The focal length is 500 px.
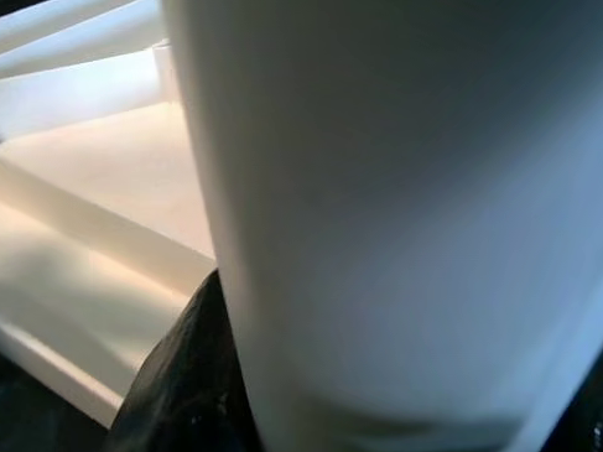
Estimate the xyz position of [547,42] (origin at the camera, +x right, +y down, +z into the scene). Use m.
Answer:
(0.024, -0.018, 0.046)

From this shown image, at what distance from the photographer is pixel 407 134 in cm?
5.0

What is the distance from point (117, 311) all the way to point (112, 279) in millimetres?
18

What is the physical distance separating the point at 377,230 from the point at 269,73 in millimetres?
21

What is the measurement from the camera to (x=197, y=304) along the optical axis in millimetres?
73

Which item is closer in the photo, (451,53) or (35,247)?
(451,53)

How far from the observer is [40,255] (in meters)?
0.197

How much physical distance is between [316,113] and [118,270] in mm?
159

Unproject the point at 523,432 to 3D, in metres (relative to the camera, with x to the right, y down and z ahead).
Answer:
(0.026, 0.024, 0.059)

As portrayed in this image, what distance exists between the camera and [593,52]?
48 mm

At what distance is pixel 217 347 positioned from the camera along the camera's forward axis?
6.6cm

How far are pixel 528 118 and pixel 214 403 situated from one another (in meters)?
0.048

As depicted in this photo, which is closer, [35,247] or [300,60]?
[300,60]

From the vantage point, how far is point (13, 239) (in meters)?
0.203

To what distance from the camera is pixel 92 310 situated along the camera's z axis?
0.575 feet

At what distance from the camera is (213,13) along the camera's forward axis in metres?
0.053

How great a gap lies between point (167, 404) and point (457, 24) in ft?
0.173

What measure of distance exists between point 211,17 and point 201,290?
0.128 feet

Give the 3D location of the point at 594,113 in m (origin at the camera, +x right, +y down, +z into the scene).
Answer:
(0.032, -0.012, 0.052)

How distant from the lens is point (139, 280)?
0.187 m
